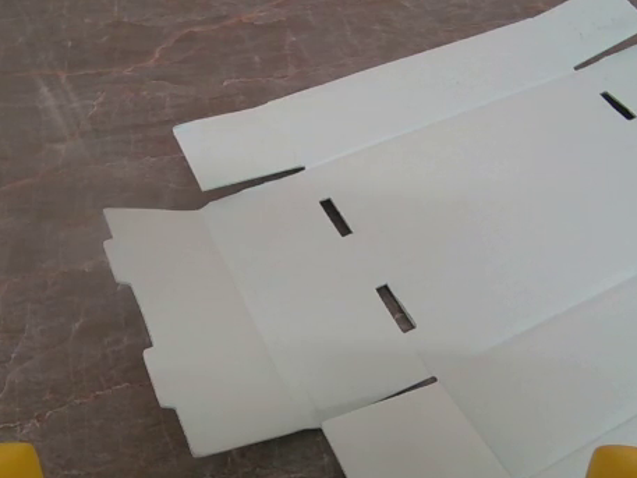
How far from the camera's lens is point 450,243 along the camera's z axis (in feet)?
0.708

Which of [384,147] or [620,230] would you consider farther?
[384,147]

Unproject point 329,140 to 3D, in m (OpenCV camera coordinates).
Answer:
(0.005, -0.044, 0.246)

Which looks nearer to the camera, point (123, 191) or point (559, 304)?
point (559, 304)

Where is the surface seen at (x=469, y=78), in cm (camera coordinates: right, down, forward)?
(7.2, -7.7, 27.0)

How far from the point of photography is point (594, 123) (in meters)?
0.259

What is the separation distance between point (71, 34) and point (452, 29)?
22.7 cm

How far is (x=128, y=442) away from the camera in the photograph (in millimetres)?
168

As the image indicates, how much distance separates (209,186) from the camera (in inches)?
8.53

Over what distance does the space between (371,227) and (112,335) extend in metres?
0.107

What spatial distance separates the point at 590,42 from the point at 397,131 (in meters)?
0.111

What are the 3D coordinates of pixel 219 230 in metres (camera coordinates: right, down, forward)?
(-0.038, -0.003, 0.211)

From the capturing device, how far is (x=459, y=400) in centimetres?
17.3

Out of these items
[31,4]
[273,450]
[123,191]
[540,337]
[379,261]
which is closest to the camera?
[273,450]

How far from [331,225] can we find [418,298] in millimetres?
48

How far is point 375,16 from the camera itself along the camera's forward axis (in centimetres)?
33.2

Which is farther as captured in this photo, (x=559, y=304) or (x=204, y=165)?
(x=204, y=165)

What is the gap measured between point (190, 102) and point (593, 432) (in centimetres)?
23.1

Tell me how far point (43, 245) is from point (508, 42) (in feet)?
0.775

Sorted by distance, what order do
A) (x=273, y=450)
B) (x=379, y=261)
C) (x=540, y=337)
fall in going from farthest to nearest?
(x=379, y=261)
(x=540, y=337)
(x=273, y=450)

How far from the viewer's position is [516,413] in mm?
170

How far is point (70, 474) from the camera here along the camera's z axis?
161 mm

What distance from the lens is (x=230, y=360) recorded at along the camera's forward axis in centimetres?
16.8
